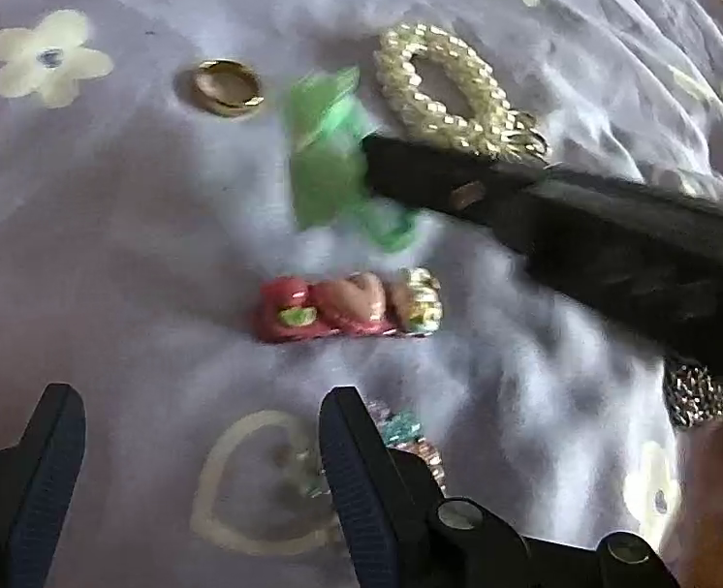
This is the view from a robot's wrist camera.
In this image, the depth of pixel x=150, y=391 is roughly 0.138 meters.
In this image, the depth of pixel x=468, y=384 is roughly 0.176 meters.
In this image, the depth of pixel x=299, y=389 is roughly 0.155 meters.
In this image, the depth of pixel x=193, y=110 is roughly 0.177 meters.
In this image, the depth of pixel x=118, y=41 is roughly 0.176 meters.
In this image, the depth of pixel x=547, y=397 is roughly 0.183 meters.
